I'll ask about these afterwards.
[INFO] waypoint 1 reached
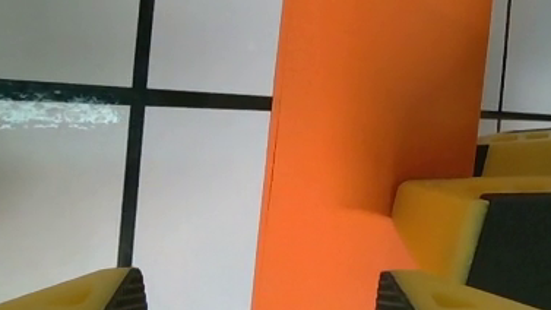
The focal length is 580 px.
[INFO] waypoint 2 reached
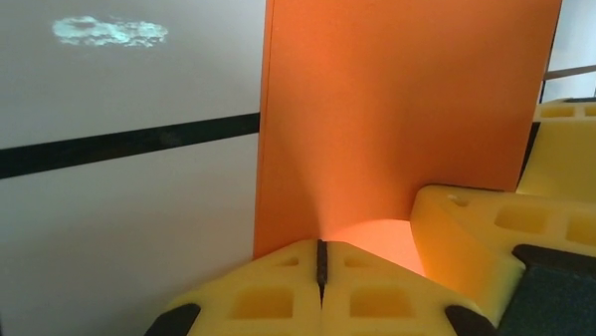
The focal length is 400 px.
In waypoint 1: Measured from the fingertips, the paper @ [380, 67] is 0.11 m away.
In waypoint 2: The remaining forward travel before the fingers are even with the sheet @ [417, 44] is 0.03 m.
